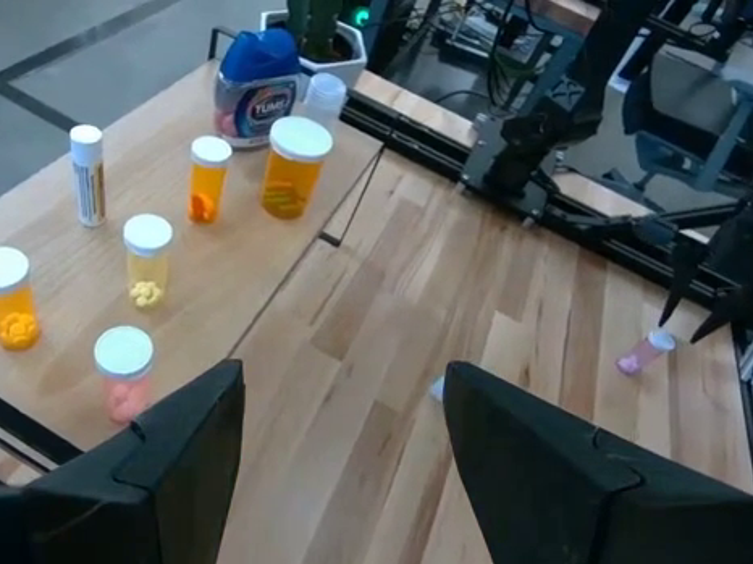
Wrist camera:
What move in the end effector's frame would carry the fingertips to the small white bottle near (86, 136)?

Left: 14.5 centimeters / up: 3.8 centimeters / forward: 23.2 centimeters.

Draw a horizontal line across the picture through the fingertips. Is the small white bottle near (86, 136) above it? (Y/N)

Y.

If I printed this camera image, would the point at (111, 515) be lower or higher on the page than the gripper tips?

Lower.

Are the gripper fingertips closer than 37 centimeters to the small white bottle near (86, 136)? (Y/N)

Y.

